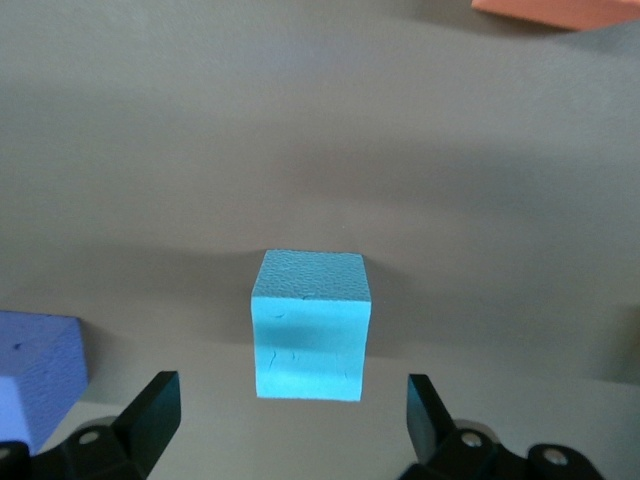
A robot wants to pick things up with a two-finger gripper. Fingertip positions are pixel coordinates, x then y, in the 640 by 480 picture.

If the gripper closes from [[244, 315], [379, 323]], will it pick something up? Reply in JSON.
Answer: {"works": true}

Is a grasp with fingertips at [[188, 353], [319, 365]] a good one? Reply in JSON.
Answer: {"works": false, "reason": "finger_hits_object"}

